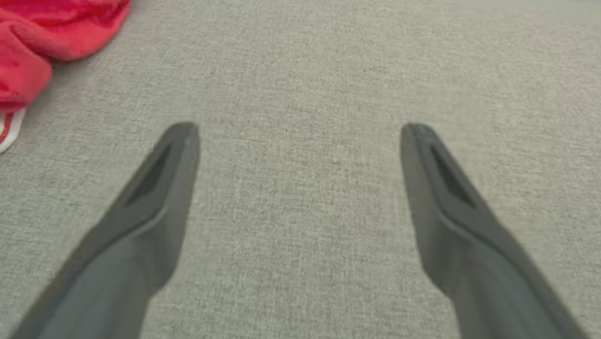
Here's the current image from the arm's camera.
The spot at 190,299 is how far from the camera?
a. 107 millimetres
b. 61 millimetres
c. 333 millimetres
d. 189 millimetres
d.

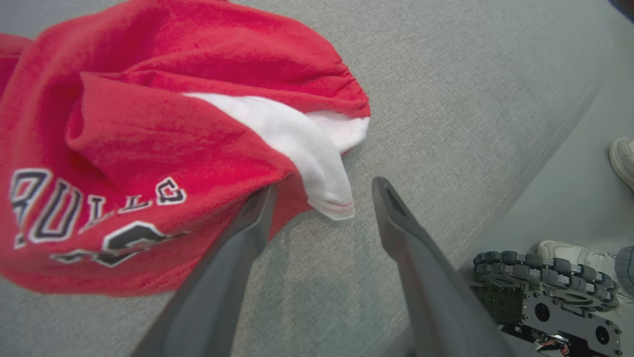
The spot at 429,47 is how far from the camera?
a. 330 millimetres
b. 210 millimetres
b.

